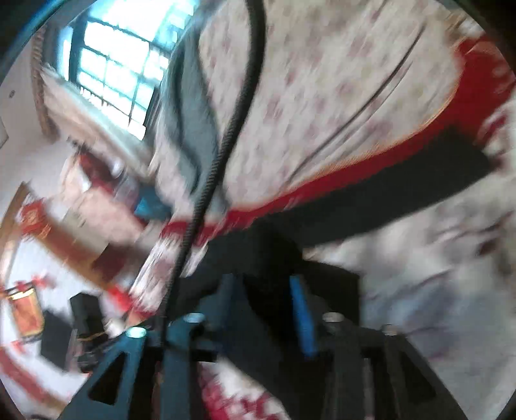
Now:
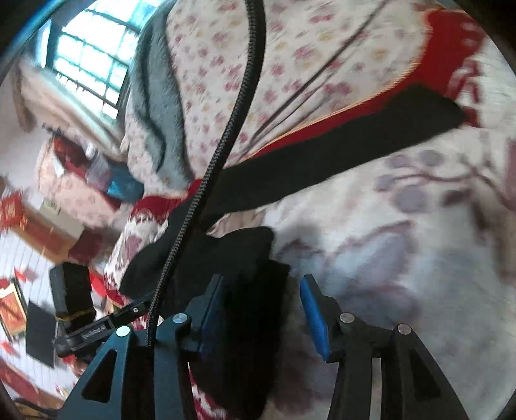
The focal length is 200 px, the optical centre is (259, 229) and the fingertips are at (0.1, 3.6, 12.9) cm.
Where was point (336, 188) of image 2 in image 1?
[389, 239]
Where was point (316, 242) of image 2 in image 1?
[375, 288]
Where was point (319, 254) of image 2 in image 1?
[377, 298]
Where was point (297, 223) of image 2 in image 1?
[359, 268]
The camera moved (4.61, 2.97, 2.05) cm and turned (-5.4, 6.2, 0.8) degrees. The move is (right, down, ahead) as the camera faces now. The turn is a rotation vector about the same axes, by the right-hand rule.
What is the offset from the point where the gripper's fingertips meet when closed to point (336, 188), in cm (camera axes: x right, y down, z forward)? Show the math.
In image 1: (389, 239)
Lens distortion: too large to triangulate
Depth by eye: about 17.5 cm
Right of the camera: about 7.2 cm
Down from the camera: about -3.9 cm
From the fingertips = (right, down, depth) - fingertips = (7.2, -3.9, 17.5) - (0.1, 3.6, 12.9) = (7.1, -7.5, 4.6) cm
Would the fingertips close on that exact spot? no
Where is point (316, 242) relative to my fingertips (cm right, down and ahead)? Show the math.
In image 1: (375, 288)
Lens distortion: too large to triangulate
Depth by eye: about 16.1 cm
Right of the camera = (x - centre x) * depth / focal length = (316 - 259) * 16.1 / 200 = 4.6 cm
Down from the camera = (y - centre y) * depth / focal length = (242 - 229) * 16.1 / 200 = 1.0 cm
From the fingertips = (right, down, depth) - fingertips = (4.6, 1.0, 16.1) - (0.1, 3.6, 12.9) = (4.5, -2.6, 3.2) cm
Would the fingertips close on that exact spot? no
